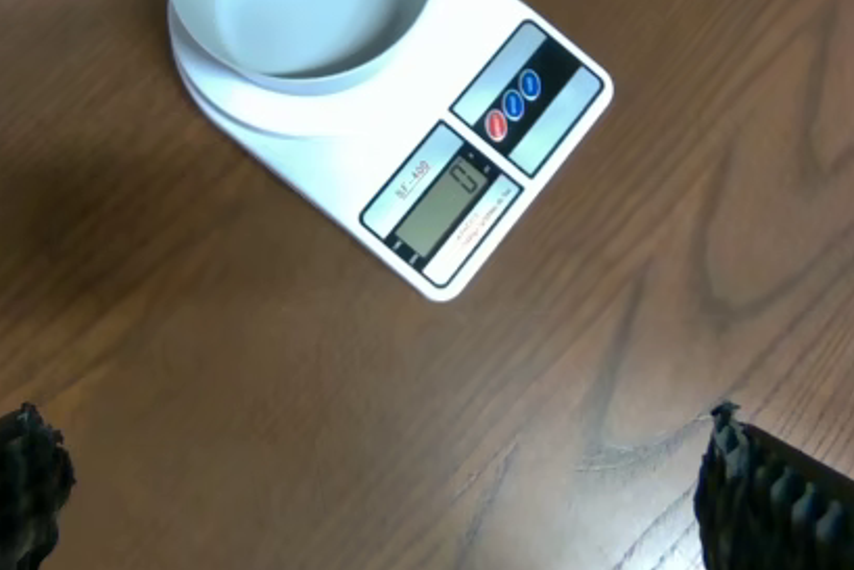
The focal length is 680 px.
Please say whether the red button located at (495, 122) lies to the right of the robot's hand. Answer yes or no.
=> yes
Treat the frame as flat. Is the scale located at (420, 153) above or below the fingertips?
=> In the frame, the scale located at (420, 153) is above the fingertips.
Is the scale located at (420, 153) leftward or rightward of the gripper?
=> Confirmed: right.
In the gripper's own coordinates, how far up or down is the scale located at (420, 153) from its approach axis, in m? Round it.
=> You'd move 0.05 m down.
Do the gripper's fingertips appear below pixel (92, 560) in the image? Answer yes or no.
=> No.
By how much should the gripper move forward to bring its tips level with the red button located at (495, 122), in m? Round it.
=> 0.26 m forward.
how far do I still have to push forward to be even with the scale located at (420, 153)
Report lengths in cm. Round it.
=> Something like 25 cm.
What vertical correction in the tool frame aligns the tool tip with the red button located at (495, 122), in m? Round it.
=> It's 0.04 m down in the gripper's frame.
